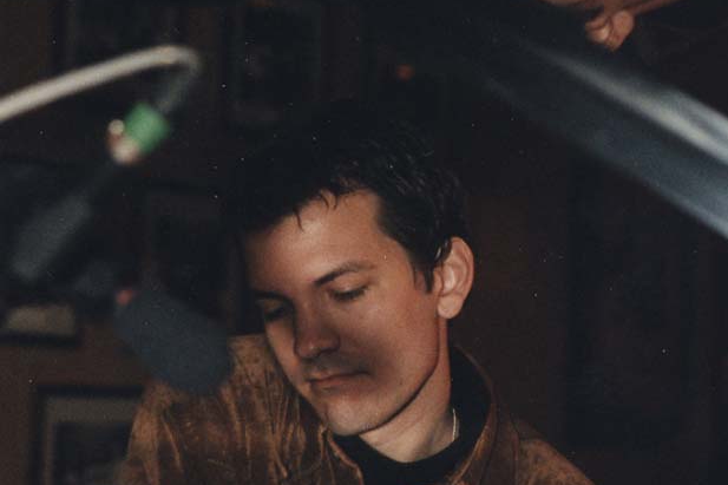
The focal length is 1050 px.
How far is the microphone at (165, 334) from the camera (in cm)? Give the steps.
Edge pixels: (115, 304), (227, 374)
Real size across the view ≈ 15.8 cm
Size in pixels = √((227 − 115)² + (374 − 304)²) = 132 px
Depth = focal length × real size / size in pixels = 1050 × 15.8 / 132 = 125.7 cm
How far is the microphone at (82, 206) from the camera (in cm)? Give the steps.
Edge pixels: (157, 107), (7, 285)
Real size across the view ≈ 27.7 cm
Size in pixels = √((157 − 7)² + (285 − 107)²) = 233 px
Depth = focal length × real size / size in pixels = 1050 × 27.7 / 233 = 124.8 cm
